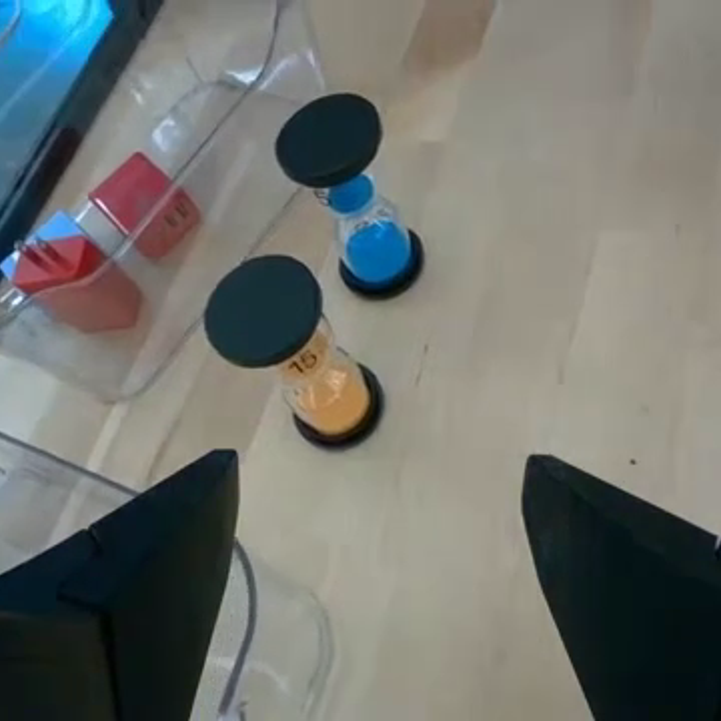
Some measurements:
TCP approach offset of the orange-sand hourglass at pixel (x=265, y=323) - 13.4 cm
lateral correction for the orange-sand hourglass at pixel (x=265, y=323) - Left
